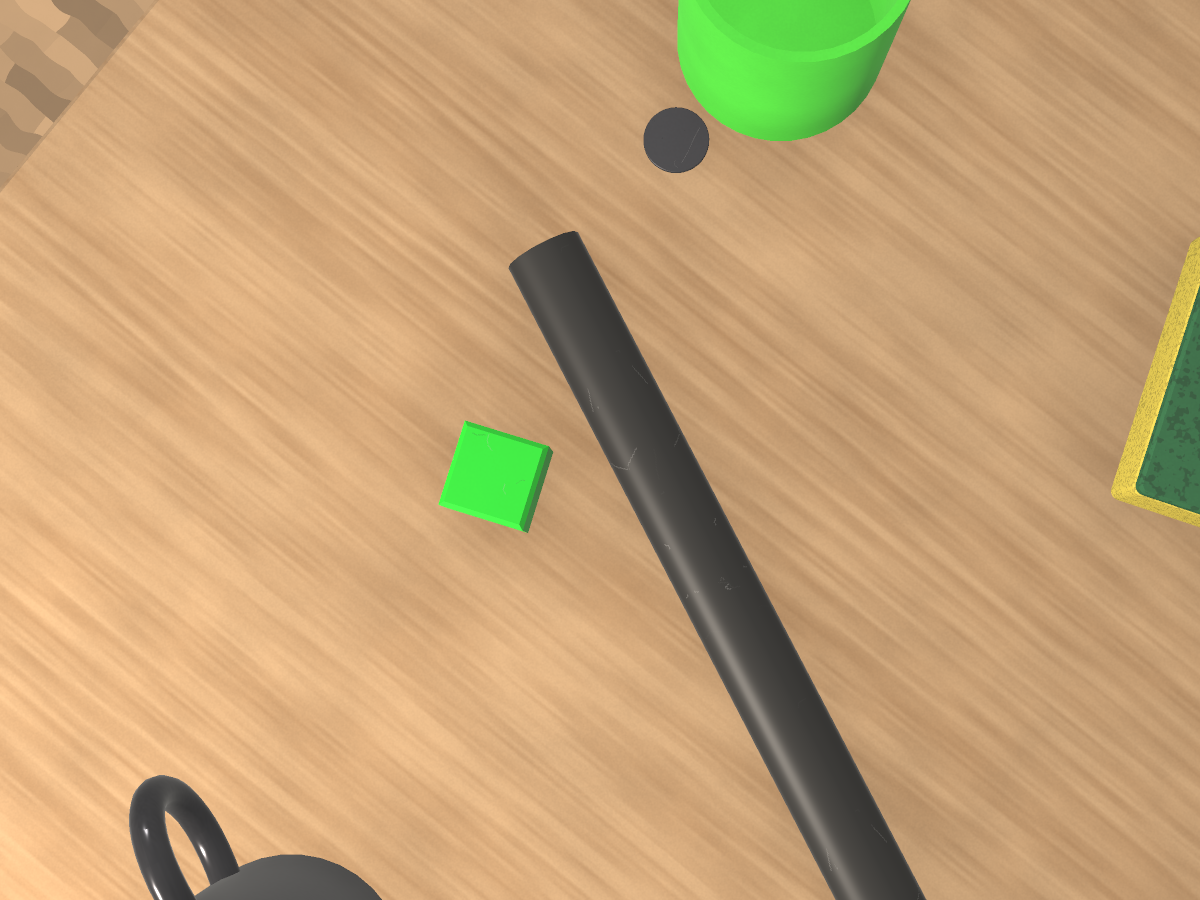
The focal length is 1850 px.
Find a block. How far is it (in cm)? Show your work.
Location: (496, 476)
Opposite edges: (452, 462), (540, 490)
Span in pixels = √((540 - 452)² + (490 - 462)²) = 92 px
Real span ≈ 2.8 cm
Depth = focal length · real span / span in pixels = 1850 · 2.8 / 92 = 56.3 cm
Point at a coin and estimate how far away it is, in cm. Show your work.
Location: (676, 140)
Opposite edges: (643, 140), (708, 140)
Span in pixels = 708 - 643 = 65 px
Real span ≈ 2.1 cm
Depth = focal length · real span / span in pixels = 1850 · 2.1 / 65 = 59.8 cm
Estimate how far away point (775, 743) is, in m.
0.566
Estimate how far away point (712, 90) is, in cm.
57.6
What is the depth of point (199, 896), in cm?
52.6
